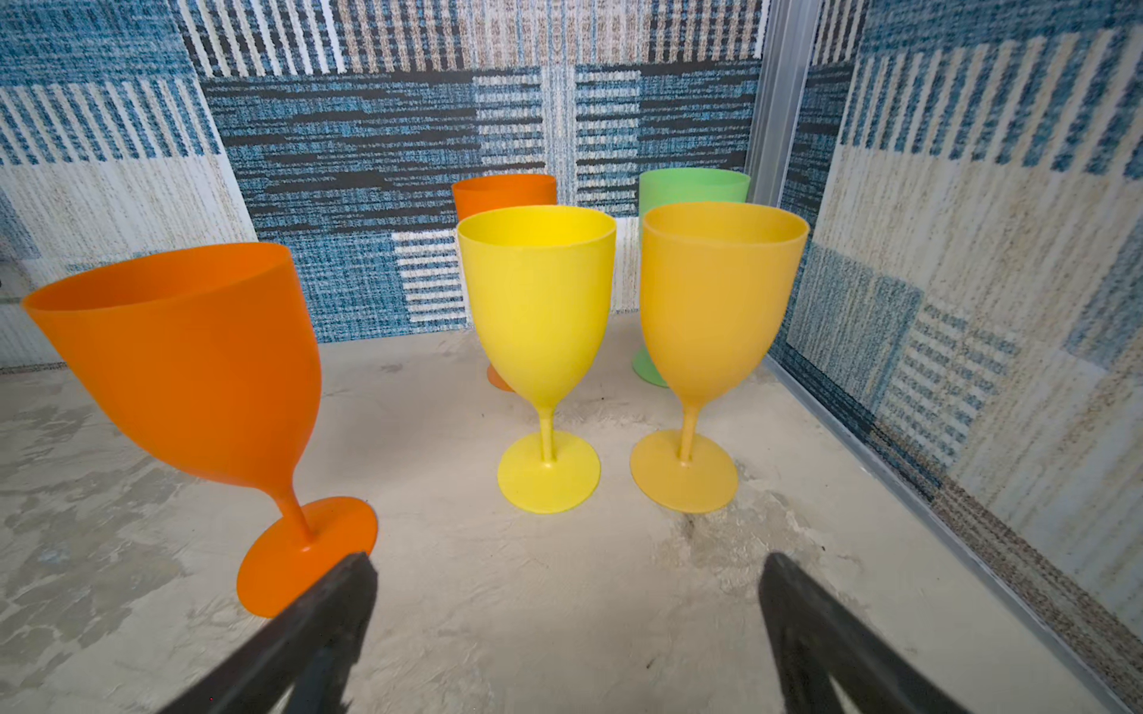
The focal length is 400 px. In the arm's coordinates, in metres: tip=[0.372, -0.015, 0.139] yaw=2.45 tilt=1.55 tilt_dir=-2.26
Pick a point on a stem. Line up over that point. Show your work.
Stem: pixel (688, 410)
Going straight down, the gripper lands: below the image
Error right in the image: about 0.080 m
Error up in the image: about 0.152 m
Image right, in the arm's axes = (cos(yaw), sin(yaw)) = (cos(2.45), sin(2.45)) = (-0.770, 0.638)
Image up, in the arm's axes = (-sin(yaw), cos(yaw)) = (-0.638, -0.770)
Move = error right * image right + error up * image up = 0.080 * (-0.770, 0.638) + 0.152 * (-0.638, -0.770) = (-0.159, -0.066) m
New position = tip + move = (0.372, -0.015) + (-0.159, -0.066) = (0.213, -0.081) m
Distance to move = sqrt((-0.159)^2 + (-0.066)^2) = 0.172 m
Already lined up (within 0.02 m)? 0.172 >= 0.02, so no
